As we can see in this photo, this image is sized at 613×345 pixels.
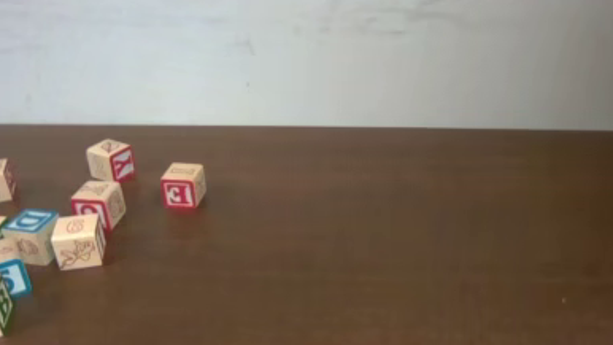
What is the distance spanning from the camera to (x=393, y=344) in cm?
32.4

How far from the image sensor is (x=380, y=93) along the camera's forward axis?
0.612 m

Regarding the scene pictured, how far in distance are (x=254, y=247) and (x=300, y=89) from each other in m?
0.256

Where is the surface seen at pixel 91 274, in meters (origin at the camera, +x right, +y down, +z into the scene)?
(-0.159, 0.076, 0.384)

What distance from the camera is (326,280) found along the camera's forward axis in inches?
14.88

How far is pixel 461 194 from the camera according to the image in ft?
1.612

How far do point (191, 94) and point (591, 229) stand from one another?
448 millimetres

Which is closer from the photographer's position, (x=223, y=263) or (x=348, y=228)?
(x=223, y=263)

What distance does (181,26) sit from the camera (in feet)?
1.909

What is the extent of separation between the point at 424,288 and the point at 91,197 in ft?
0.900

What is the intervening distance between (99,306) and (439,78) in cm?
43.6

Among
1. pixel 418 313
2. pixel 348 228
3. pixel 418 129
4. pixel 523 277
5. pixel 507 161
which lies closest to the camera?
pixel 418 313

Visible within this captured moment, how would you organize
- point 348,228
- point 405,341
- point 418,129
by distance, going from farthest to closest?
point 418,129
point 348,228
point 405,341

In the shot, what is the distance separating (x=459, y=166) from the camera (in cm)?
54.3

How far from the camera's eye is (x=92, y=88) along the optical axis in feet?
2.035

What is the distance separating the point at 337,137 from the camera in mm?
605

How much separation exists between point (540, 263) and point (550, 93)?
28.7cm

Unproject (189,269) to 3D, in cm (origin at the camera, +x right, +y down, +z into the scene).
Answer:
(-8.8, 7.3, 39.0)

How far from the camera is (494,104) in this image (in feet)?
2.015

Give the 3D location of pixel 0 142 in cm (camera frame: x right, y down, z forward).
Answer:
(-34.7, -3.4, 59.3)

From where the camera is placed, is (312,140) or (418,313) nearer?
(418,313)

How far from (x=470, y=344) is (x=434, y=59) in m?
0.361
